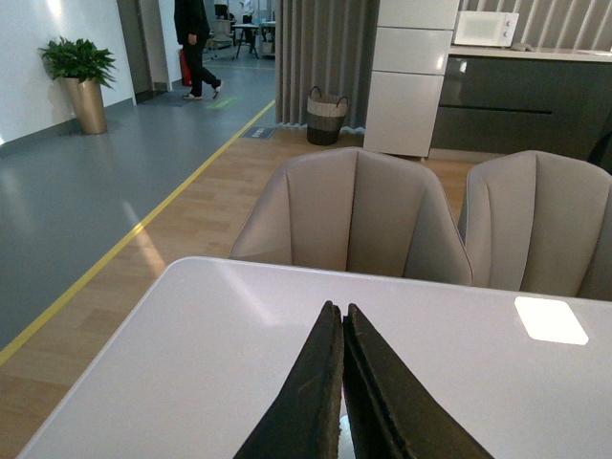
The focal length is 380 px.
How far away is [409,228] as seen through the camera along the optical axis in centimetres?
76.6

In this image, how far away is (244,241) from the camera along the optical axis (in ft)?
2.554

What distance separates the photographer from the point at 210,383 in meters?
0.513

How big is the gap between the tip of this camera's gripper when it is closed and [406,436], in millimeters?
44

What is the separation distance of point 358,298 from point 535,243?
459 millimetres

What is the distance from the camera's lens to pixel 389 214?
77.0 centimetres

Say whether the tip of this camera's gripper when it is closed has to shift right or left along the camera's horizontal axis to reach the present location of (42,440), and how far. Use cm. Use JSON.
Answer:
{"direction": "left", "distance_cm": 31.4}

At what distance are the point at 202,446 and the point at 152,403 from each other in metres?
0.095

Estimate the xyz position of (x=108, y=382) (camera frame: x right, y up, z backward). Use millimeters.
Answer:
(-265, -199, -509)

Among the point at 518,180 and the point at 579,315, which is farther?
the point at 518,180

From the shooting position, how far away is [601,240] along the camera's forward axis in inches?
32.07

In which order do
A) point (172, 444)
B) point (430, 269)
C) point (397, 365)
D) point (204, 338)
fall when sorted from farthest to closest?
point (430, 269)
point (204, 338)
point (172, 444)
point (397, 365)

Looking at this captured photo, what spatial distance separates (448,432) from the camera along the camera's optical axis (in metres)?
0.060

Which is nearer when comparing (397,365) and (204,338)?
(397,365)

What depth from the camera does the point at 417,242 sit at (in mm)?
766

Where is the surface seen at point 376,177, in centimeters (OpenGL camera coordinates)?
(14.2, 11.5, -76.6)

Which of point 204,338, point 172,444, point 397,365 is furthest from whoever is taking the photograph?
point 204,338

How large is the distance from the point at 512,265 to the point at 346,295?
0.417m

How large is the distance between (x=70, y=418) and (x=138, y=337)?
0.140 meters

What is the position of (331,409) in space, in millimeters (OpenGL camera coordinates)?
(4, -29, -64)

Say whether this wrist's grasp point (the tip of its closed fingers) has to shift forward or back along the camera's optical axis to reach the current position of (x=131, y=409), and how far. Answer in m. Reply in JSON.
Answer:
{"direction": "forward", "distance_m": 0.376}

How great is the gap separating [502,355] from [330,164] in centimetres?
45.3

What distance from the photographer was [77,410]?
18.64 inches

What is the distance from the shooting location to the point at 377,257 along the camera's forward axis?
0.808m

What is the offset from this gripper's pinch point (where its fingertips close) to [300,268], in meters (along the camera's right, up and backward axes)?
(-0.018, -0.045, -0.660)

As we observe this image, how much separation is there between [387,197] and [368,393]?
2.356 feet

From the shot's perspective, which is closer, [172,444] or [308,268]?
[172,444]
